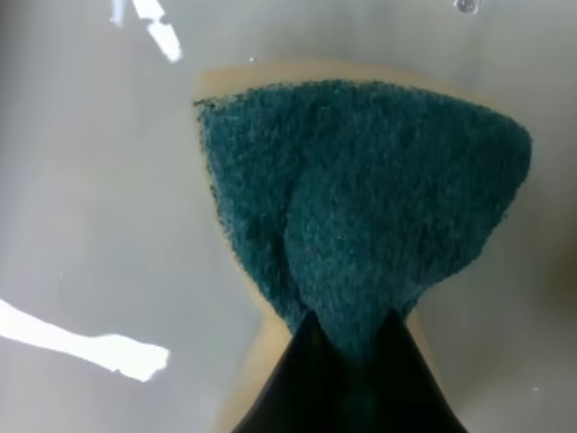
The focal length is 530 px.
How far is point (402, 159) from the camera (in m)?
0.10
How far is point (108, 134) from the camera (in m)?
0.12
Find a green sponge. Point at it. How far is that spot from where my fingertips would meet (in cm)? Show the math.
Where the fingertips would meet: at (350, 337), depth ≈ 9.5 cm
Green sponge: at (366, 172), depth ≈ 9.8 cm
Forward = object depth − fingertip depth = 9.8 − 9.5 = 0.3 cm
Right of the fingertips ≈ 0.3 cm
Down from the fingertips ≈ -3.0 cm
Straight-line distance = √(forward² + right² + down²) = √(0.3² + 0.3² + (-3.0)²) = 3.0 cm
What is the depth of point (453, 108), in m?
0.10
